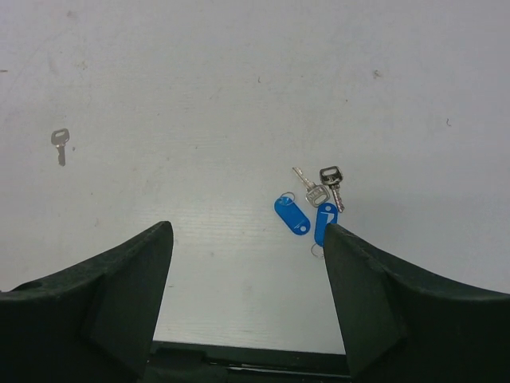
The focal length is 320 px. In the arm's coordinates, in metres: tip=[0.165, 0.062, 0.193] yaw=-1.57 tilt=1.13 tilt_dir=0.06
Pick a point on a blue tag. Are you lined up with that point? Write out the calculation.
Blue tag: at (295, 219)
Spot straight below the gripper: (272, 255)
Gap right in the picture ≈ 0.025 m
Gap up in the picture ≈ 0.038 m
Picture right, in the arm's axes = (cos(yaw), sin(yaw)) = (cos(-1.57), sin(-1.57)) = (0.001, -1.000)
Picture up, in the arm's axes = (-sin(yaw), cos(yaw)) = (1.000, 0.001)
Move = gap right · picture right + gap up · picture up = 0.025 · (0.001, -1.000) + 0.038 · (1.000, 0.001) = (0.038, -0.025) m
Goal = tip + move = (0.165, 0.062) + (0.038, -0.025) = (0.203, 0.037) m
Length of the move = √(0.038² + (-0.025)²) = 0.045 m
Lined up (within 0.02 m)? 0.045 ≥ 0.02, so no
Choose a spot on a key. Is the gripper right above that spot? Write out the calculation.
Key: at (59, 136)
Spot straight below the gripper: (272, 255)
Gap right in the picture ≈ -0.281 m
Gap up in the picture ≈ 0.155 m
Picture right, in the arm's axes = (cos(yaw), sin(yaw)) = (cos(-1.57), sin(-1.57)) = (0.001, -1.000)
Picture up, in the arm's axes = (-sin(yaw), cos(yaw)) = (1.000, 0.001)
Move = gap right · picture right + gap up · picture up = -0.281 · (0.001, -1.000) + 0.155 · (1.000, 0.001) = (0.155, 0.281) m
Goal = tip + move = (0.165, 0.062) + (0.155, 0.281) = (0.320, 0.343) m
Length of the move = √(0.155² + 0.281²) = 0.321 m
Lined up (within 0.02 m)? 0.321 ≥ 0.02, so no
